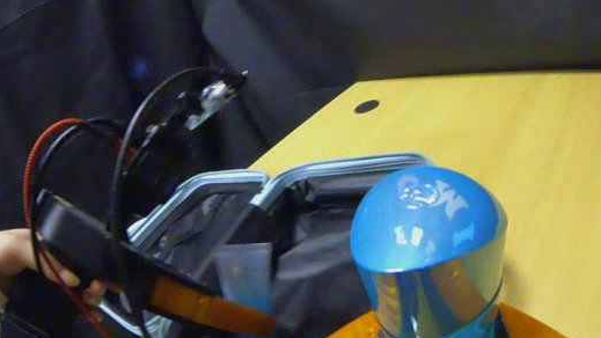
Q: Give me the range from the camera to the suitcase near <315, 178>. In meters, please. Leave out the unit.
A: 0.492
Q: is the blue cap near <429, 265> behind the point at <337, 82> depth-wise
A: No
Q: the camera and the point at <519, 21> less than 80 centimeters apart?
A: Yes
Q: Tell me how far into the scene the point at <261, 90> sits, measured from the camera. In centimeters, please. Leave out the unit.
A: 105.7
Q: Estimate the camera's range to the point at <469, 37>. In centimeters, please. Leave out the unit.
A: 60.7
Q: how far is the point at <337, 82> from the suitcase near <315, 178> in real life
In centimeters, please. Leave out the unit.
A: 52.3
